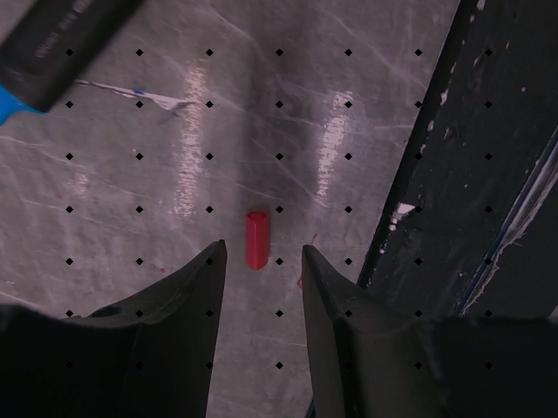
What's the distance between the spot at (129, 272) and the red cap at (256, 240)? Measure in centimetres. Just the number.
8.1
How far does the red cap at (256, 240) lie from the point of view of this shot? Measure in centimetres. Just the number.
18.2
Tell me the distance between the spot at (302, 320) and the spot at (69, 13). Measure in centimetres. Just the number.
19.6
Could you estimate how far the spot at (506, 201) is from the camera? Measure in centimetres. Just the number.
17.7
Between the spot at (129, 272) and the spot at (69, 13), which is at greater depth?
spot at (129, 272)
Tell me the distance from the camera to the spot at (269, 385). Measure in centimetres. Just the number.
24.7
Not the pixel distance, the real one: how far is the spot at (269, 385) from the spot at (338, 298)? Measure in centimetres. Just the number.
19.3
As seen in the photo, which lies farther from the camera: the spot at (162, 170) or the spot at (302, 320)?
spot at (302, 320)
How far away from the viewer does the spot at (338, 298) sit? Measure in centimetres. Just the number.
8.6
